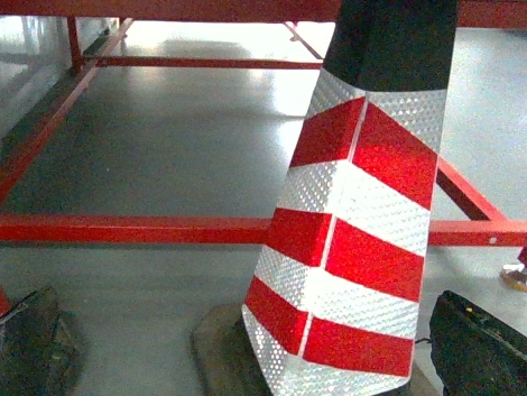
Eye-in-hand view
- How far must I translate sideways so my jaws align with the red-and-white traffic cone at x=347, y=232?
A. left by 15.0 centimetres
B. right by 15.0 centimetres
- B
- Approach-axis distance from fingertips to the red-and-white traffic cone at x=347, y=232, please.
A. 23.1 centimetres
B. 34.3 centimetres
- B
